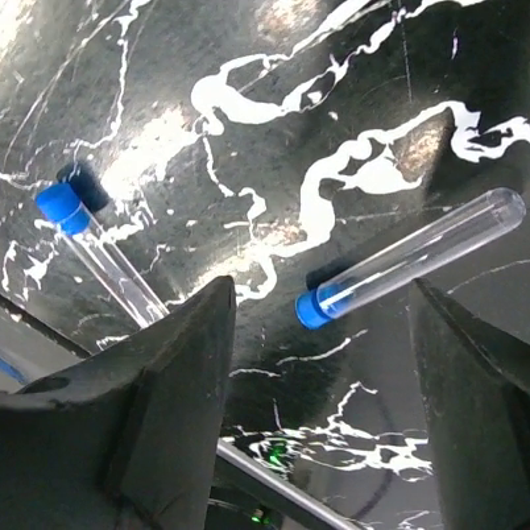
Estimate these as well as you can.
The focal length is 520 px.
Query: Suppose a gust pushed the test tube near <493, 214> leftward in the camera's view. Would that bring it nearer to the blue cap near <59, 203> side to side?
Result: yes
Query: Which side of the test tube, left or right from the camera's view, is nearer to the blue cap near <59, 203> for a hand to reach in?
Result: left
